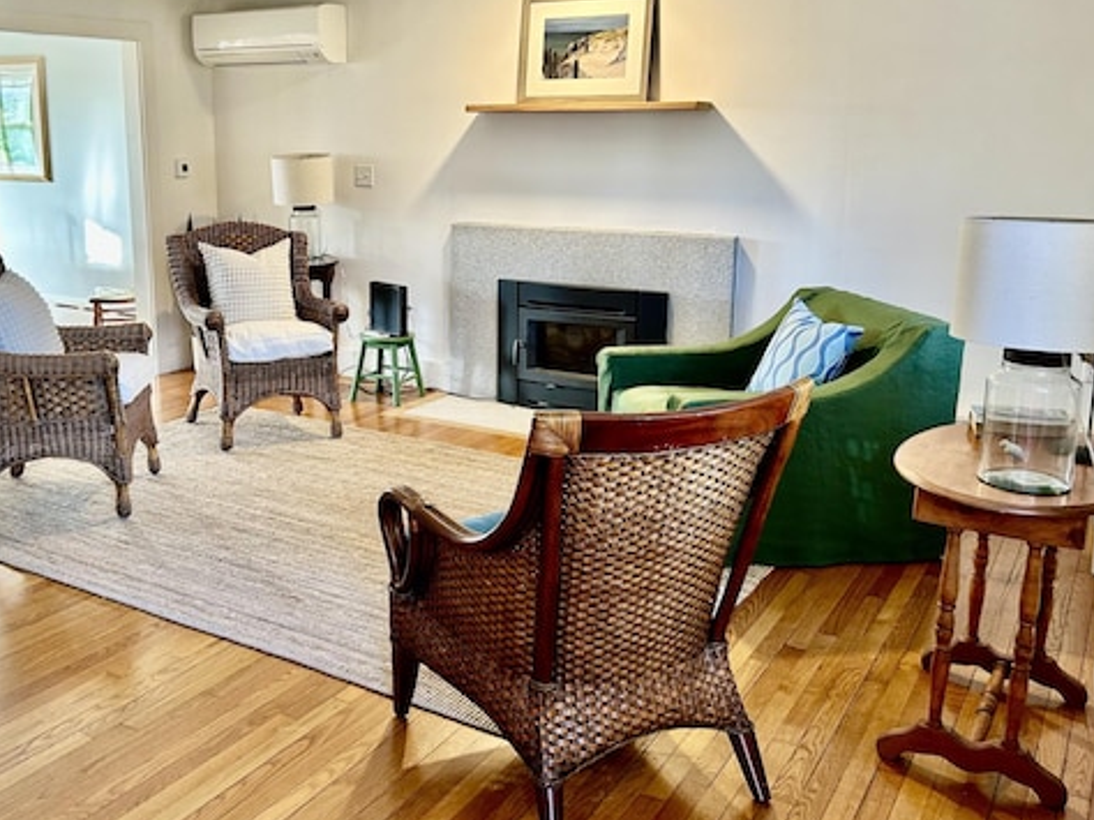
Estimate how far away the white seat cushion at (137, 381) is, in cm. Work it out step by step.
Endpoints: (128, 352), (128, 405)
Physical span: about 20.9 cm
Span in the image = 405 - 352 = 53 px
Focal length: about 1080 px
Depth = focal length * physical span / span in the image = 1080 * 20.9 / 53 = 425.9 cm
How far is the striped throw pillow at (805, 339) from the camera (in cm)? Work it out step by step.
Endpoints: (804, 300), (751, 393)
Physical span: about 34.8 cm
Span in the image = sqrt((804 - 751)^2 + (393 - 300)^2) = 107 px
Depth = focal length * physical span / span in the image = 1080 * 34.8 / 107 = 351.3 cm
